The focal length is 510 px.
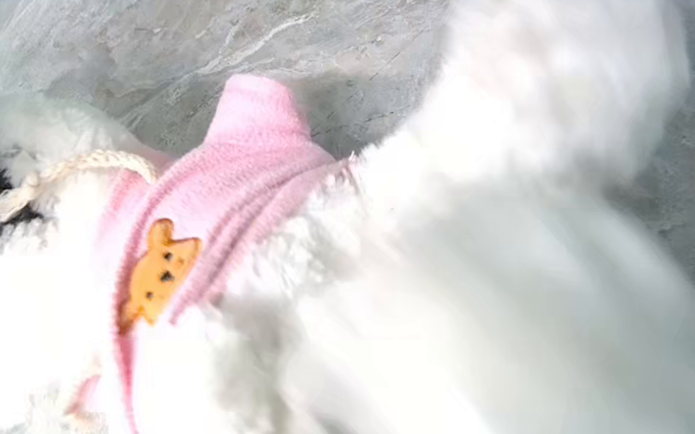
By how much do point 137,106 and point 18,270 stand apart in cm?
21.7

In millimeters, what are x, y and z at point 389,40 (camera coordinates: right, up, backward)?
(22, 100, -314)

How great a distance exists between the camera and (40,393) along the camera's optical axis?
19.2 centimetres

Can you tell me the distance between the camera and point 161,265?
156 mm

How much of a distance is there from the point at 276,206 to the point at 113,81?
1.007ft

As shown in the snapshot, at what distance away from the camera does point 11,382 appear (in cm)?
18.3

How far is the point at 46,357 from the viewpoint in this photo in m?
0.184

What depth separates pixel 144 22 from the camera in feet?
1.364

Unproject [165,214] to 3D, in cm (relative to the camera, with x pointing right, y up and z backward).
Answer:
(-6.3, 0.1, -16.8)

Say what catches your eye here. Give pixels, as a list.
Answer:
- cream cord [92, 164]

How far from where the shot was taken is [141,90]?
1.221 feet

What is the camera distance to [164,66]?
37.8cm

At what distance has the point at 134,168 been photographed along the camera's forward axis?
0.625 feet
